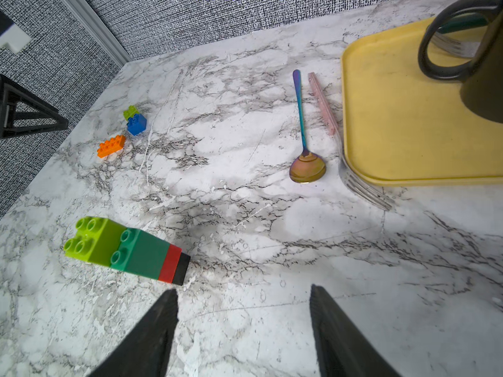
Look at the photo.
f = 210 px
Q1. Can I get the width of the lime brick seen at (93,245)?
A1. ~0.035 m.

Q2. How far away from the viewer does the spoon sit?
A2. ~0.229 m.

Q3. Determine the distance from the orange brick seen at (112,145) to the spoon seen at (309,168).
A3. ~0.427 m.

Q4. Is the lime brick seen at (93,245) farther from the camera than the orange brick seen at (112,145), or is it the other way around?
A4. The orange brick.

Q5. How much distance lies between the blue brick seen at (137,122) and the lime brick seen at (93,245), point to point?
A5. ~0.348 m.

